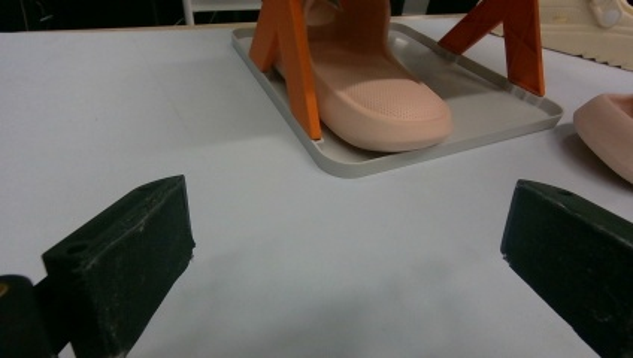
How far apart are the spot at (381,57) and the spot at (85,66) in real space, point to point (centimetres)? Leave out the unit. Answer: 26.2
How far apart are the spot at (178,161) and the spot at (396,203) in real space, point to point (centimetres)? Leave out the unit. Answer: 13.8
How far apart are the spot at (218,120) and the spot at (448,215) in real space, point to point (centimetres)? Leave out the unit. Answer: 17.4
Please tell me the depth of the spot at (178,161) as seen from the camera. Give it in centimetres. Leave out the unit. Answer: 20.5
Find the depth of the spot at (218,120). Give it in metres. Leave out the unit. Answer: 0.244
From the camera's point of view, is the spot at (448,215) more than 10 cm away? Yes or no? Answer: yes
